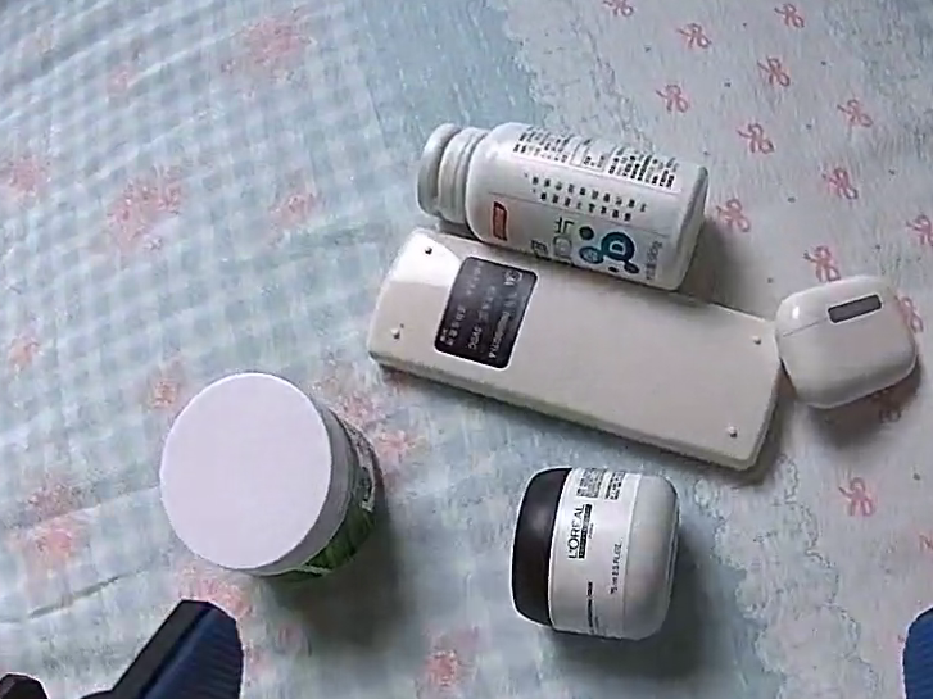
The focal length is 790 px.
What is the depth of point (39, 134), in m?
0.371
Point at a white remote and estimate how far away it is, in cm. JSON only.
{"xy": [669, 372], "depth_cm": 28.3}
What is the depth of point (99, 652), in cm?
28.9
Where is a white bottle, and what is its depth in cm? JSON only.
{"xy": [569, 198], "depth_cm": 27.5}
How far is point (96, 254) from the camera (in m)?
0.341
